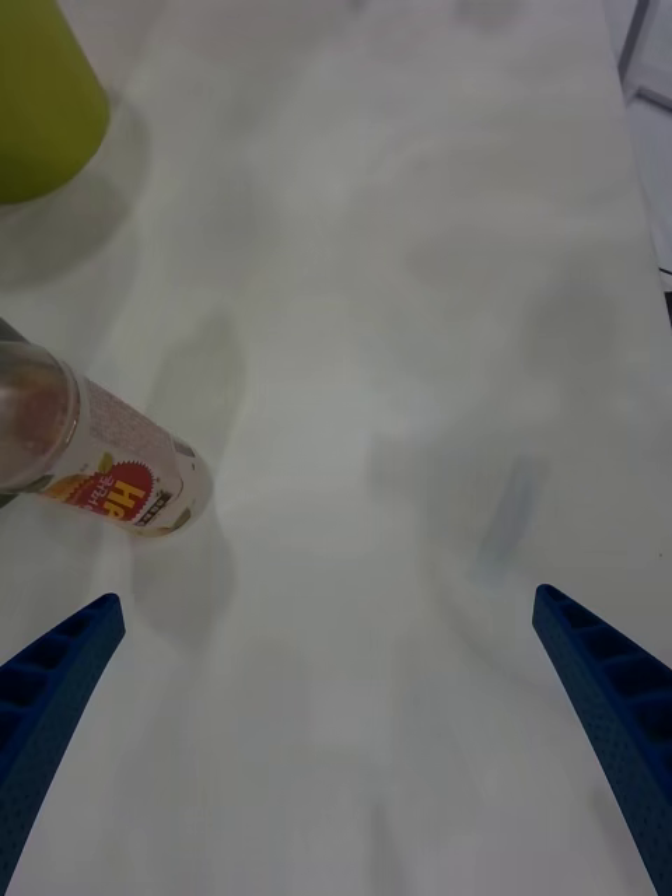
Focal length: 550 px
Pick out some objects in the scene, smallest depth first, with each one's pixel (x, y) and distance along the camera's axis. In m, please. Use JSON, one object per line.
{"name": "clear plastic bottle", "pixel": [65, 438], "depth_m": 0.236}
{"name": "green cup", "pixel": [55, 109], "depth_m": 0.444}

